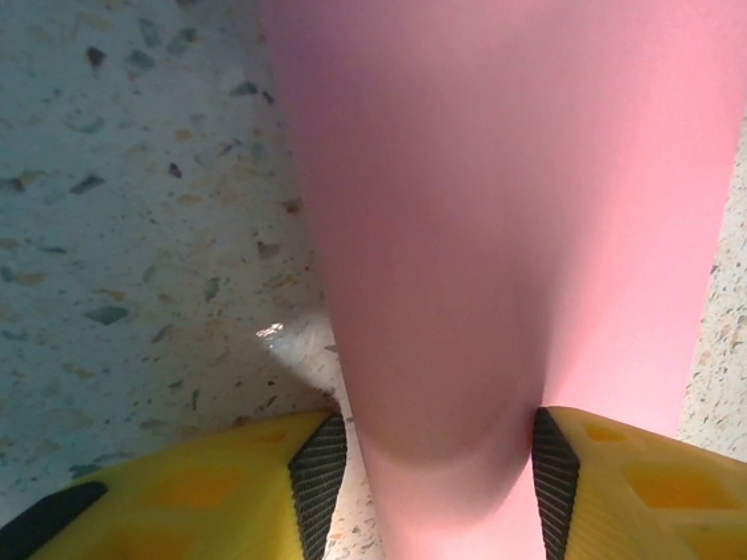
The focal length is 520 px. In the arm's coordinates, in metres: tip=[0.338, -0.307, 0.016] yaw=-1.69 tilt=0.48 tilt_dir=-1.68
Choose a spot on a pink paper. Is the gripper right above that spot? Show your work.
Pink paper: pixel (513, 95)
Going straight down, the gripper lands at: (428, 422)
Error right in the image ≈ 0.015 m
Error up in the image ≈ 0.058 m
Image right, in the arm's axes = (cos(yaw), sin(yaw)) = (cos(-1.69), sin(-1.69)) = (-0.119, -0.993)
Image up, in the arm's axes = (-sin(yaw), cos(yaw)) = (0.993, -0.119)
Move = error right × image right + error up × image up = 0.015 × (-0.119, -0.993) + 0.058 × (0.993, -0.119) = (0.056, -0.022) m
Target = tip + move = (0.338, -0.307) + (0.056, -0.022) = (0.394, -0.329) m
Length of the move = √(0.056² + (-0.022)²) = 0.060 m
Lined up (within 0.02 m)? 0.060 ≥ 0.02, so no
